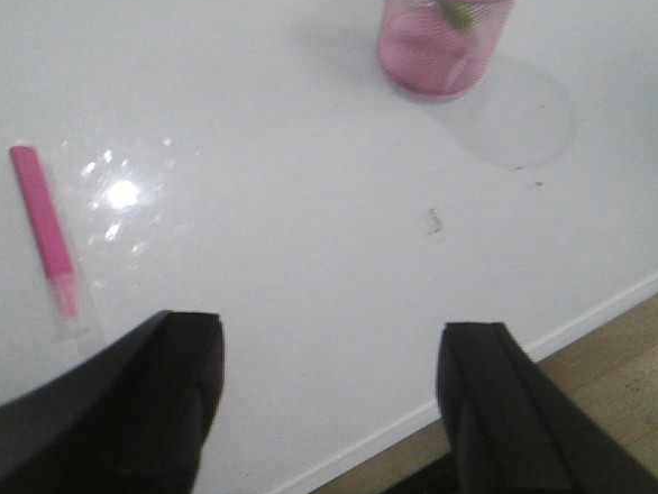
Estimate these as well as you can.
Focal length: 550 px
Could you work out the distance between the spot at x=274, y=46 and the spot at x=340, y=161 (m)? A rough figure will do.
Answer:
~0.10 m.
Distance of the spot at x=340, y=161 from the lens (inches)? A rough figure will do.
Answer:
~14 in.
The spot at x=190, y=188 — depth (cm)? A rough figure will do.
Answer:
~35 cm.
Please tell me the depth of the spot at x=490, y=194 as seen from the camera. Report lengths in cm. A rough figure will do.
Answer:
~36 cm.
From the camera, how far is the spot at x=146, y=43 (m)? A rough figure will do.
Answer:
~0.39 m.
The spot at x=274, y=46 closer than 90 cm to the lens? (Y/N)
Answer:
Y.
